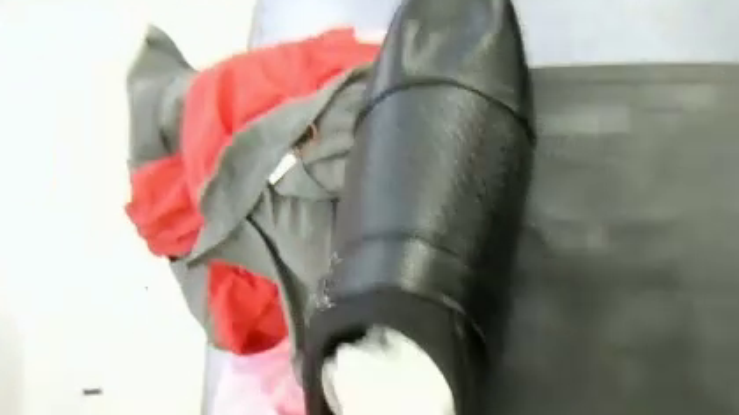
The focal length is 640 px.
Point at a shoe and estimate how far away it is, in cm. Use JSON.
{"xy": [439, 164], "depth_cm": 24.8}
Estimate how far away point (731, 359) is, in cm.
27.9
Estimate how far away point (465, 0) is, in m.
0.263
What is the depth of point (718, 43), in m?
1.186
